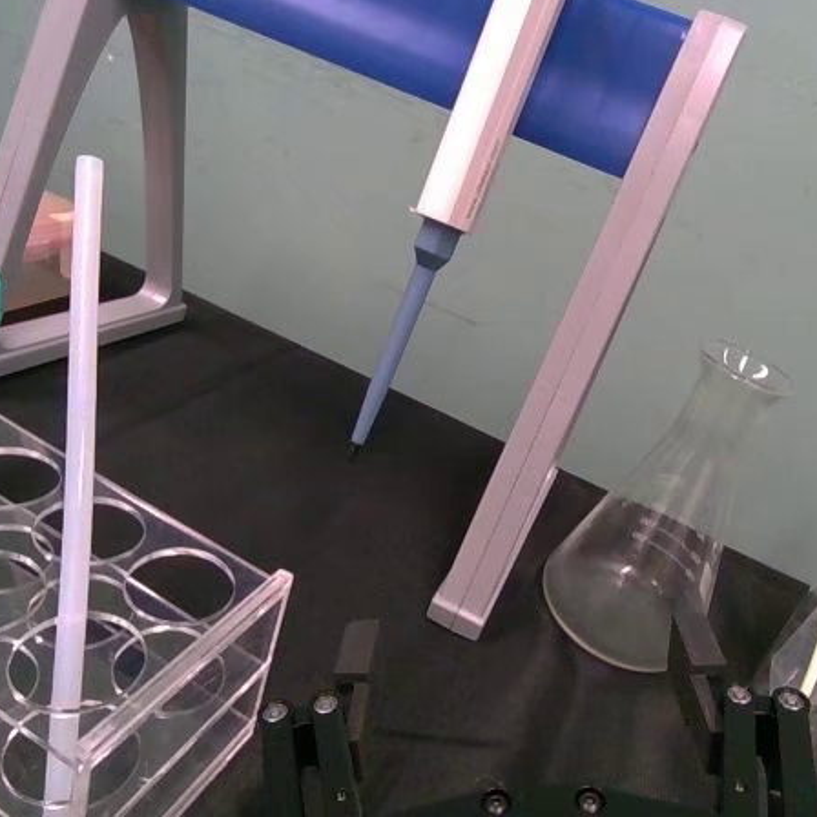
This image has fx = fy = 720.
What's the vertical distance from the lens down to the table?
0.233 meters.
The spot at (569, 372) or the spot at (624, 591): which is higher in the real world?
The spot at (569, 372).
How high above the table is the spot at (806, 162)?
0.229 meters.
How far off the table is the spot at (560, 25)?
0.248 meters.
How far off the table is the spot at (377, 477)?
0.000 meters.
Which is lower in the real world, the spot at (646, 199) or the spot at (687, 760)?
The spot at (687, 760).
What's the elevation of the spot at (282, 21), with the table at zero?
0.212 meters.
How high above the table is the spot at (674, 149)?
0.219 meters.
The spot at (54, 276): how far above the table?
0.017 meters.
